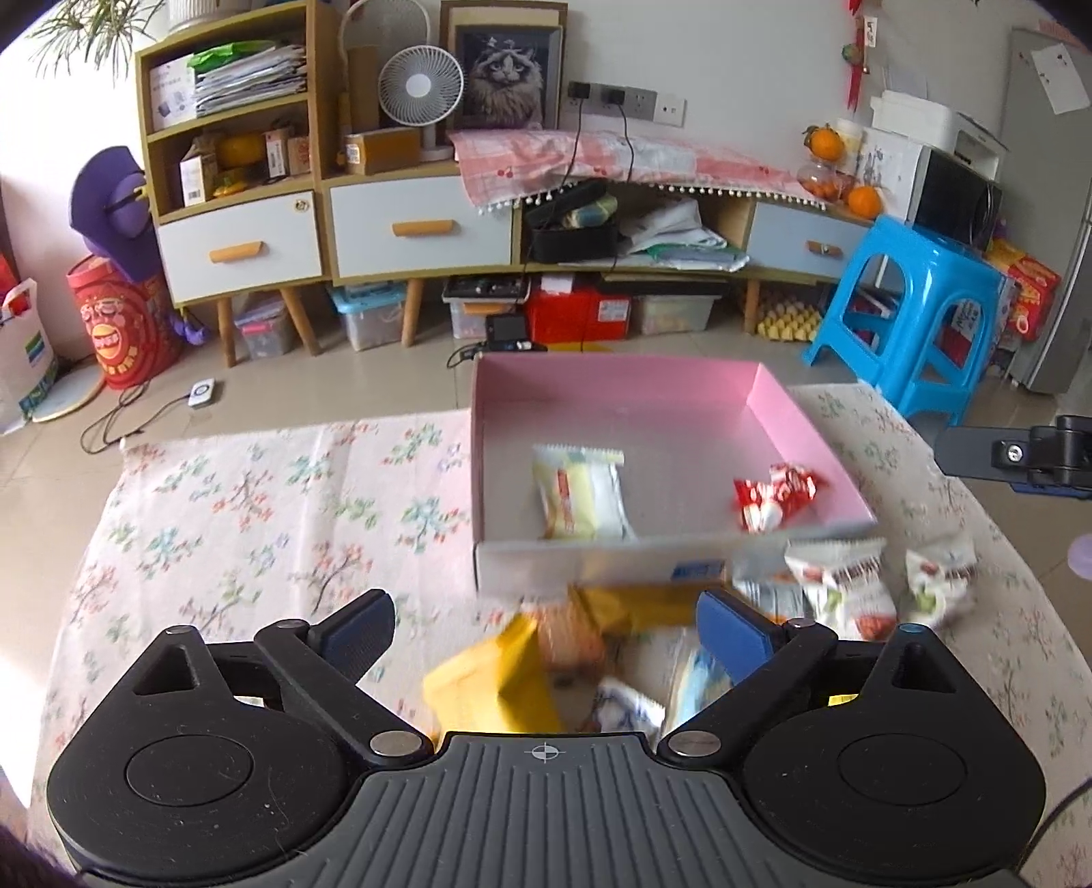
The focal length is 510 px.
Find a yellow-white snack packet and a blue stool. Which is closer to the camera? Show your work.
Yellow-white snack packet: pixel (581, 492), depth ≈ 32.1 cm
Blue stool: pixel (915, 308), depth ≈ 81.7 cm
Compare the depths: 32.1 < 81.7
Closer to the camera: yellow-white snack packet
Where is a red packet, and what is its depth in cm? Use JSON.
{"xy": [775, 496], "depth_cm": 31.1}
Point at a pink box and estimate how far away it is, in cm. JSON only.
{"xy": [615, 393], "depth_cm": 42.4}
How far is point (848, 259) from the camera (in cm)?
109.6
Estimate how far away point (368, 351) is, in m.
1.09
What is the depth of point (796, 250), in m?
1.07
